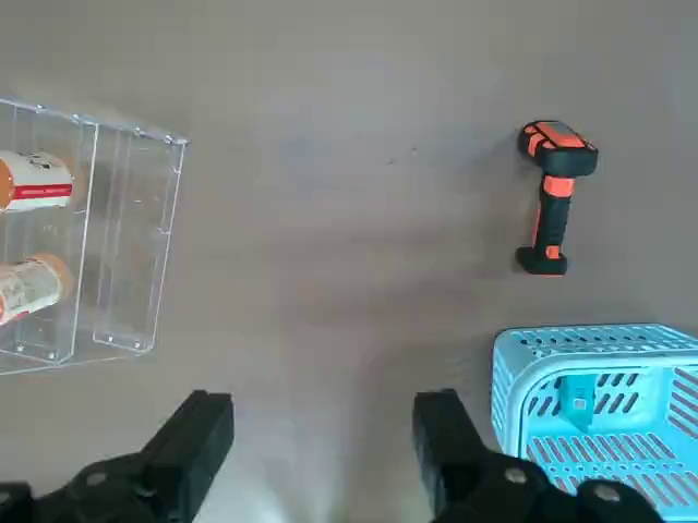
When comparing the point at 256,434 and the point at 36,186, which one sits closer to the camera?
the point at 36,186

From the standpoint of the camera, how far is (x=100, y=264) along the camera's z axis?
604mm

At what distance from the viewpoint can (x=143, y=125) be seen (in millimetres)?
561

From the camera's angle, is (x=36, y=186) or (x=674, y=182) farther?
(x=674, y=182)

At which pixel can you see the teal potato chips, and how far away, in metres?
(575, 394), 0.592 metres

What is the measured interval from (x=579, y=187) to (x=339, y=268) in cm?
34.9

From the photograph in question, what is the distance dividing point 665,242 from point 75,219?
0.833m

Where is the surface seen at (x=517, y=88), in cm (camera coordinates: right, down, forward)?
(21.5, -23.2, 54.7)

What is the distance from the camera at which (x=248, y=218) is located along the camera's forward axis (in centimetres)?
58.8

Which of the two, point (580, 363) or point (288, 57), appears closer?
point (580, 363)

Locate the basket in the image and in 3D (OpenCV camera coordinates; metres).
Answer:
[524,372], at (0.185, 0.114, 0.452)

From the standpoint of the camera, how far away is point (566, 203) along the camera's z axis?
1.669ft

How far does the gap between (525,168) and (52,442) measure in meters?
0.834

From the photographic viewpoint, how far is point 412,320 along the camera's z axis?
61.9 centimetres

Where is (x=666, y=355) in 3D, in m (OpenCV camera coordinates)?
(0.330, 0.094, 0.439)

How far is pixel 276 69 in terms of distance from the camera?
1.787 ft

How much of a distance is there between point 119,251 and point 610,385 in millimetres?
755

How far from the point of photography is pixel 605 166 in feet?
1.861

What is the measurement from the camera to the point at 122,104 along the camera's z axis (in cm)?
55.5
